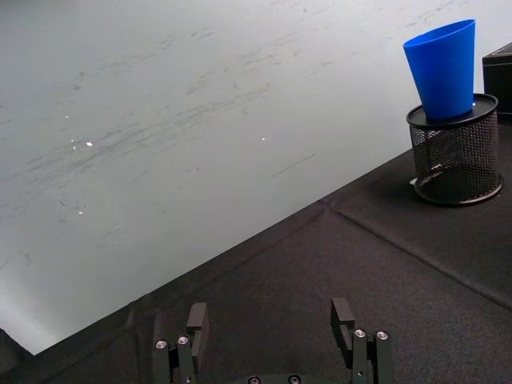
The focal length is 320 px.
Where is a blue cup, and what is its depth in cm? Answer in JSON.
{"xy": [440, 55], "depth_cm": 29.3}
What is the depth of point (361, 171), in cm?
80.9
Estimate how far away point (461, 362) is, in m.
0.212
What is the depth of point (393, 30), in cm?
71.2
